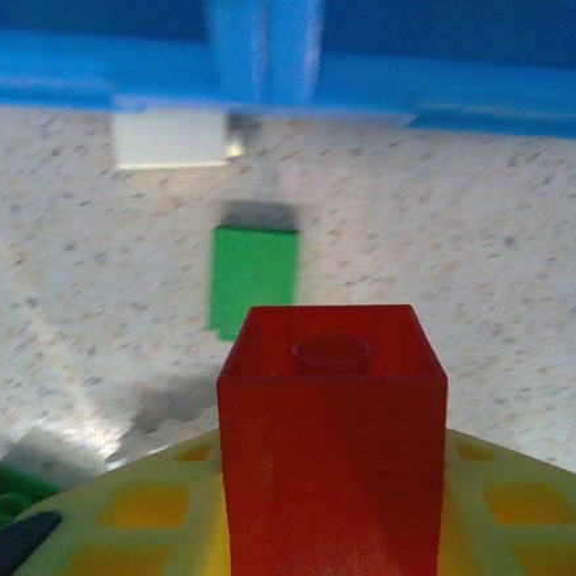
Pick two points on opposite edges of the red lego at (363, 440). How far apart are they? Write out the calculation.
Real size ~ 3.1 cm
Edge pixels: (221, 440), (444, 440)
Size in the image = 444 - 221 = 223 px
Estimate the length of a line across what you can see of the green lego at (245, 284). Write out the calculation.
Real size ~ 3.0 cm
Edge pixels: (212, 282), (294, 287)
Size in the image = sqrt((294 - 212)**2 + (287 - 282)**2) = 82 px
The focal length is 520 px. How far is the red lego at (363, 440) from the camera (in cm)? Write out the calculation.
Distance = focal length * real size / size in the image = 520 * 3.1 / 223 = 7.2 cm
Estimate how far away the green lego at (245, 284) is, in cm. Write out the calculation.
Distance = focal length * real size / size in the image = 520 * 3.0 / 82 = 19.0 cm
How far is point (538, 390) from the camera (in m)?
0.219
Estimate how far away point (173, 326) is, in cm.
20.3
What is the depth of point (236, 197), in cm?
19.6
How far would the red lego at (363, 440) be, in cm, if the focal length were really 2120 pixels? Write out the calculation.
Distance = focal length * real size / size in the image = 2120 * 3.1 / 223 = 29.5 cm
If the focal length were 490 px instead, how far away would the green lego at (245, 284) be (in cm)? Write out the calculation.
Distance = focal length * real size / size in the image = 490 * 3.0 / 82 = 17.9 cm
